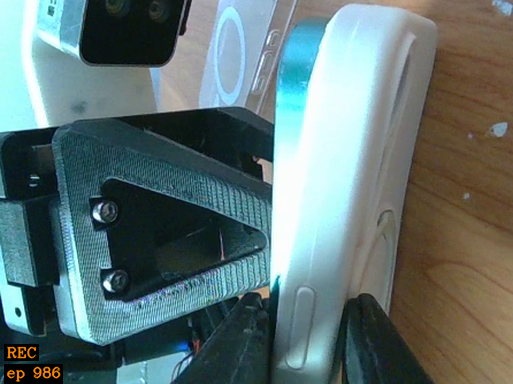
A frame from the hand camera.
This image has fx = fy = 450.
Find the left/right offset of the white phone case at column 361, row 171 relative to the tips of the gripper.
Right 0.9 cm
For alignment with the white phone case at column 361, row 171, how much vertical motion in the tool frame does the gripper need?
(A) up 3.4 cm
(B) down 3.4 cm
A
